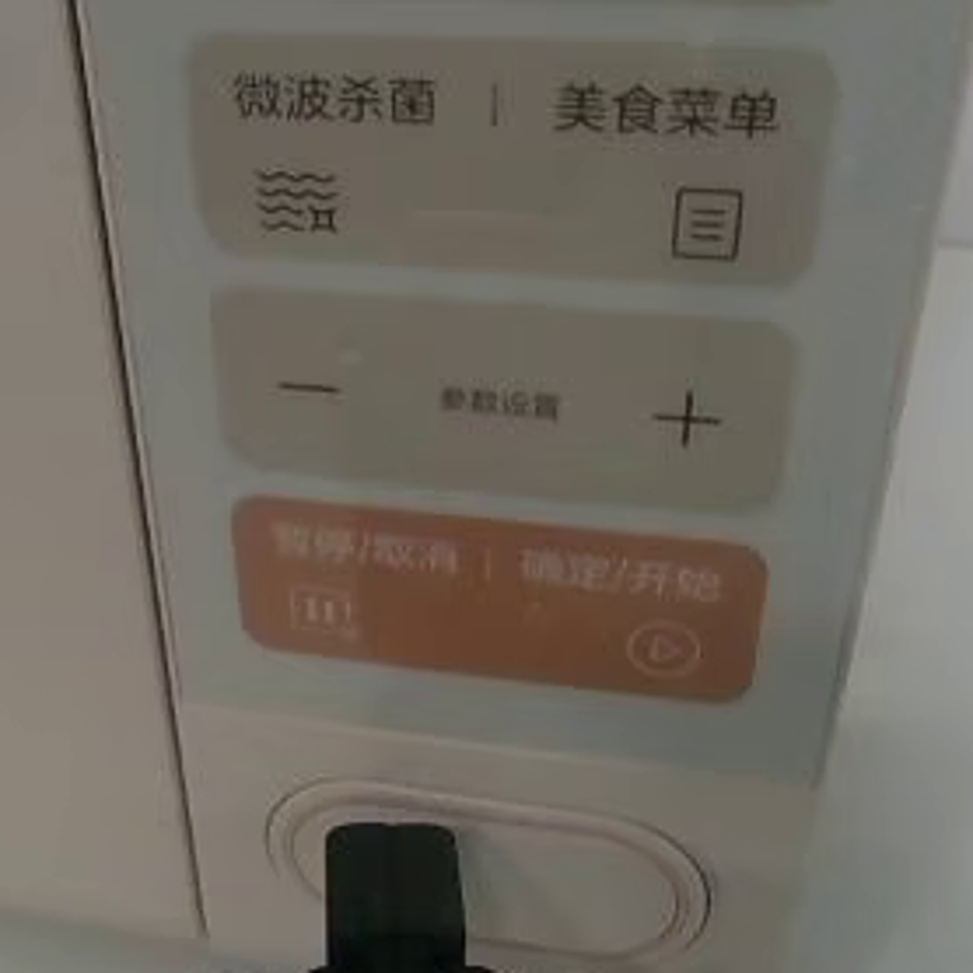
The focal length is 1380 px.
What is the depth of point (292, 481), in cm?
15.4
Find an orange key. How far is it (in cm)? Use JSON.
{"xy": [502, 600], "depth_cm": 15.6}
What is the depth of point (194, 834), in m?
0.189
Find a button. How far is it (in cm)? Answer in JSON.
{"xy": [610, 880], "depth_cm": 17.7}
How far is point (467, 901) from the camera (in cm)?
18.4
